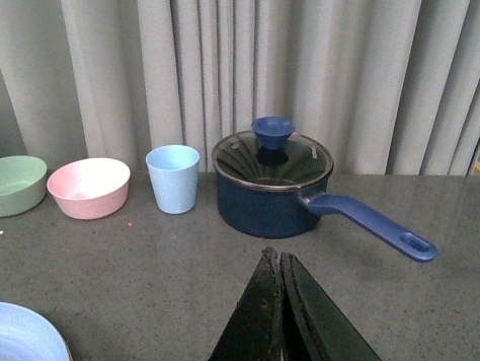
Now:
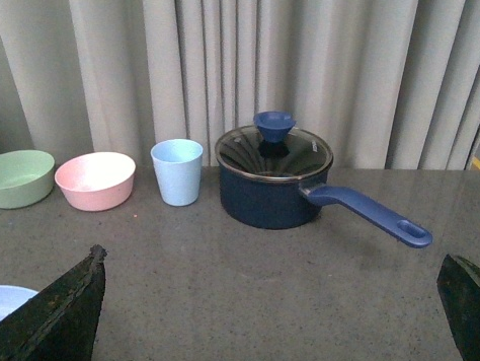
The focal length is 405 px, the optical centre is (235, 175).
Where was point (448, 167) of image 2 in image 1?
[450, 173]
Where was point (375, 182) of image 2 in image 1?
[375, 188]
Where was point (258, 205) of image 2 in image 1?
[256, 214]
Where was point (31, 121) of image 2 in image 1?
[24, 126]
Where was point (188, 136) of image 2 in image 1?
[185, 141]
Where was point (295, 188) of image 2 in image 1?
[294, 196]
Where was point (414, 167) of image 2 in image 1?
[416, 173]
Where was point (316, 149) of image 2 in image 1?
[316, 156]
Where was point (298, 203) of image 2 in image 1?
[297, 212]
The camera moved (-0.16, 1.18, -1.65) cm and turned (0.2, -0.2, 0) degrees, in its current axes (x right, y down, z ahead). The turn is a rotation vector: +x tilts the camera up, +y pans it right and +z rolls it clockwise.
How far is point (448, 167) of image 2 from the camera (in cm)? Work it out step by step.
Match in image 1: (450, 173)
Lens distortion: small
With the camera's turn undone = (450, 173) rotated by (-0.2, 0.2, 0) degrees = (452, 174)
Shift in y = 174 − 167 = 7 px, too small to triangulate
Estimated depth ≈ 75.0 cm
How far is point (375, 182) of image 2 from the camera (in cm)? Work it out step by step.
Match in image 1: (375, 188)
Lens distortion: small
With the camera's turn undone = (375, 188) rotated by (-0.2, 0.2, 0) degrees = (377, 189)
Shift in y = 189 − 182 = 7 px, too small to triangulate
Estimated depth ≈ 71.0 cm
